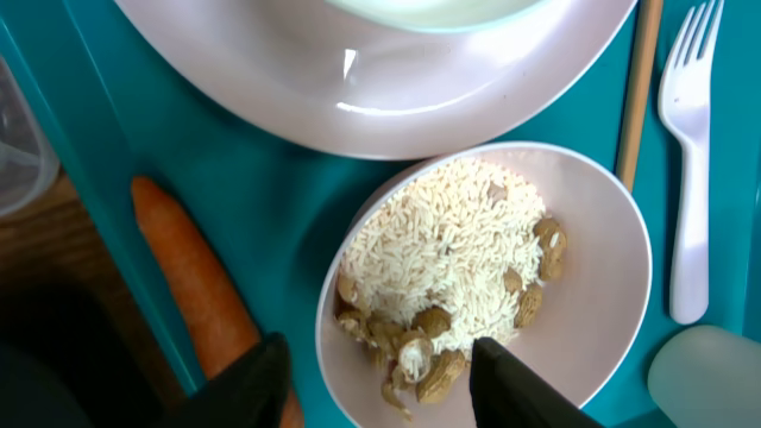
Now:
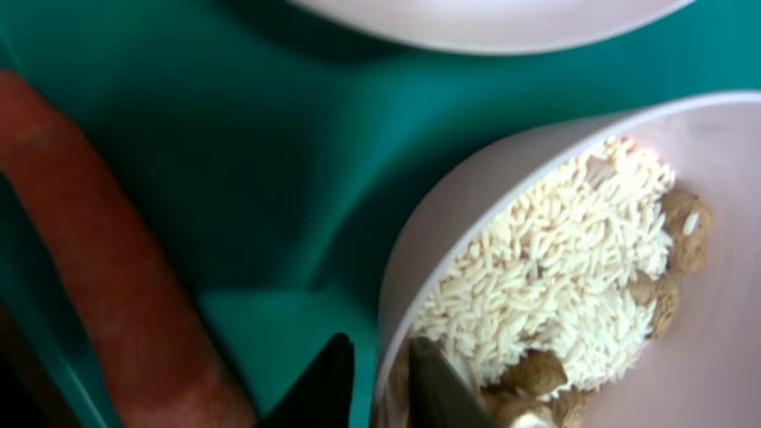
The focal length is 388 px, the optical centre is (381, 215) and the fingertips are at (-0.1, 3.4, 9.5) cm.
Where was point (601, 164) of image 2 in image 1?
[498, 189]
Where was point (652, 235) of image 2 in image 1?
[529, 248]
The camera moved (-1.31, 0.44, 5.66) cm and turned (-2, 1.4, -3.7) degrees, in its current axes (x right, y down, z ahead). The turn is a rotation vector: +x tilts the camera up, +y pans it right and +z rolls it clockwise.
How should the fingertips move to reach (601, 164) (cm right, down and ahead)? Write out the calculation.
Match in image 1: (498, 189)
Lens distortion: small
Without the rotation = (498, 189) rotated by (2, -1.4, 3.7) degrees = (490, 183)
Parallax in x = 490 - 601 = -111 px
Pixels from centre = 490 - 381 = 109 px
Depth = (focal length * move right - pixels from centre * move ahead) / parallax = (388 * (-1.31) - 109 * 5.66) / (-111) = (-508.28 - 616.94) / (-111) = -1125.22 / (-111) = 10.1 cm
Right of the camera = (x - centre x) * depth / focal length = (601 - 381) * 10.1 / 388 = 5.7 cm
Down from the camera = (y - centre y) * depth / focal length = (164 - 215) * 10.1 / 388 = -1.3 cm
From the fingertips = (right, down, depth) - fingertips = (5.7, -1.3, 10.1) - (-0.1, 3.4, 9.5) = (5.8, -4.7, 0.6) cm
If I closed now, would that point be between the fingertips? no
